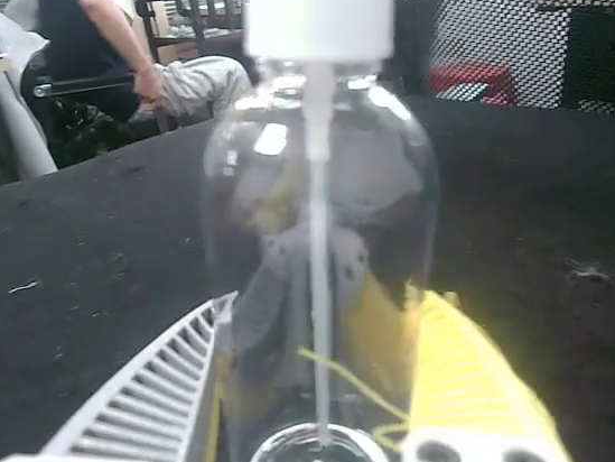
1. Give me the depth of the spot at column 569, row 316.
19.1 centimeters
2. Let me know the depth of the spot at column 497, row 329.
18.8 centimeters
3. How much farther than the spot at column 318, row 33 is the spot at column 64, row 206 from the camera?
25.0 centimeters
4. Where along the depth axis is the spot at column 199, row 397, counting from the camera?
9.3 centimeters
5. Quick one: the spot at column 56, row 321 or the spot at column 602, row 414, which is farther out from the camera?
The spot at column 56, row 321
